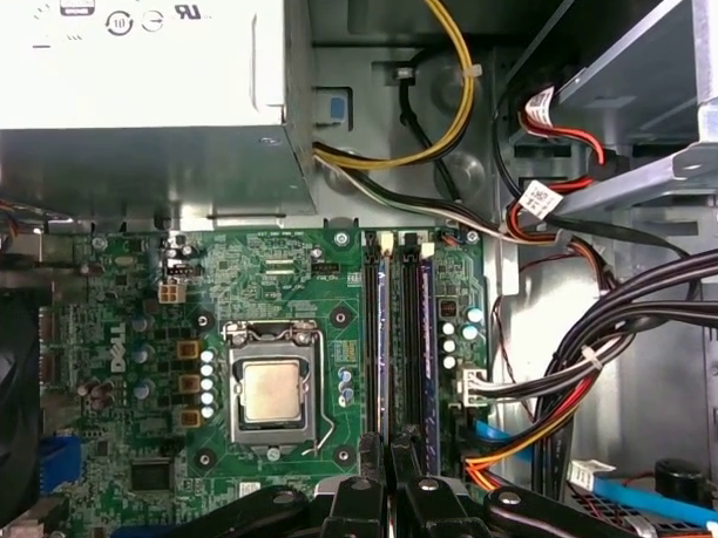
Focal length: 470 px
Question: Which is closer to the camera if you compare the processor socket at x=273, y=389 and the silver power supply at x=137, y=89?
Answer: The silver power supply.

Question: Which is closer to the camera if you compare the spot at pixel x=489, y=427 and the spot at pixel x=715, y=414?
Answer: The spot at pixel x=489, y=427.

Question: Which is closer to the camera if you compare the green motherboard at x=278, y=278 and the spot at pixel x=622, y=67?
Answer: The spot at pixel x=622, y=67.

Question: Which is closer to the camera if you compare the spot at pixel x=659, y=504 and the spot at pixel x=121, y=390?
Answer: The spot at pixel x=659, y=504.

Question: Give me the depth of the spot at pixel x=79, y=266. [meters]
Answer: ~0.246 m.

